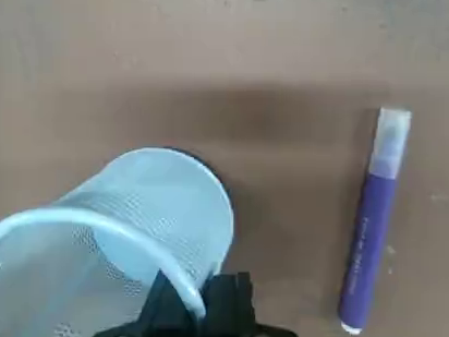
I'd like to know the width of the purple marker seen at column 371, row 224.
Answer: About 17 mm
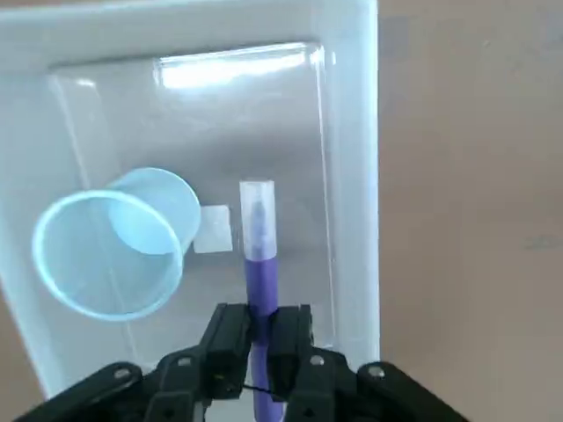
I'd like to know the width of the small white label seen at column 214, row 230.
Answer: About 29 mm
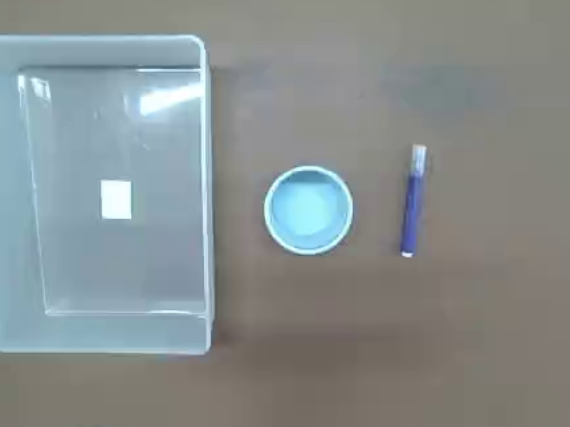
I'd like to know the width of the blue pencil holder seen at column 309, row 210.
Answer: About 102 mm
